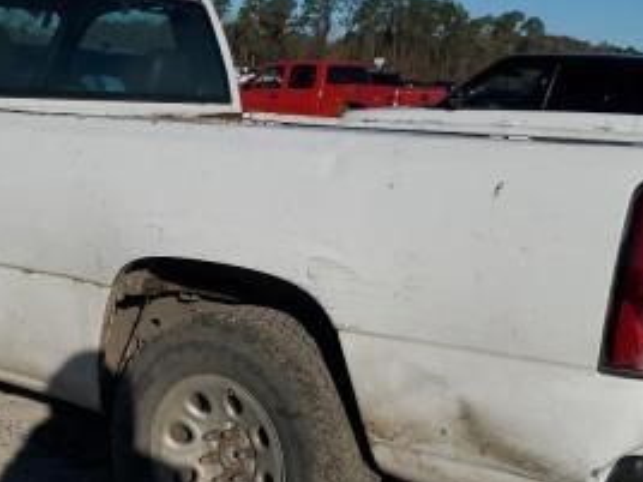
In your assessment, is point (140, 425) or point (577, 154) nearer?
point (577, 154)

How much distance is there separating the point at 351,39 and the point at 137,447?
7547cm

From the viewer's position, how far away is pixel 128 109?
4643mm

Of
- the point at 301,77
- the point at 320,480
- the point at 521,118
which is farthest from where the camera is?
the point at 301,77

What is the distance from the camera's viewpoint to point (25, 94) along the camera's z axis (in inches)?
170

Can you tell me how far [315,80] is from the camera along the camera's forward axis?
22.9 m

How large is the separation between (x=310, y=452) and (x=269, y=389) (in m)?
0.20

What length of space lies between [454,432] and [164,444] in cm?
97

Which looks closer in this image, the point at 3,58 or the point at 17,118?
the point at 17,118

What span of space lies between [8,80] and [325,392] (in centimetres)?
207

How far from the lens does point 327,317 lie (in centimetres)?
303

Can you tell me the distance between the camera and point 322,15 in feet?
263

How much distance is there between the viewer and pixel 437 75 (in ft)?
228

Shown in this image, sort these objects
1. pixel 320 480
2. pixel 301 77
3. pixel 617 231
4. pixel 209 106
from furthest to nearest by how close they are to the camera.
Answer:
pixel 301 77 → pixel 209 106 → pixel 320 480 → pixel 617 231

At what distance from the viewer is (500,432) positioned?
8.98ft

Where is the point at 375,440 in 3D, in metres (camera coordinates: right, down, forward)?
(0.15, 0.54, 3.00)

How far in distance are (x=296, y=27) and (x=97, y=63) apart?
74284mm

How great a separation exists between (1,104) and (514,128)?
2460mm

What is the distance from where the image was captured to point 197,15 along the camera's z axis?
524cm

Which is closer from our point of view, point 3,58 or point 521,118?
point 3,58

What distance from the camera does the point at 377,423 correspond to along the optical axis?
2.96 metres

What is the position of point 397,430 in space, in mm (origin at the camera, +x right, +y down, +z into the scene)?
(199, 503, 2927)

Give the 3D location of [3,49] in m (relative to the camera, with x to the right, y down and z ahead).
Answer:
(-1.26, -0.76, 4.30)
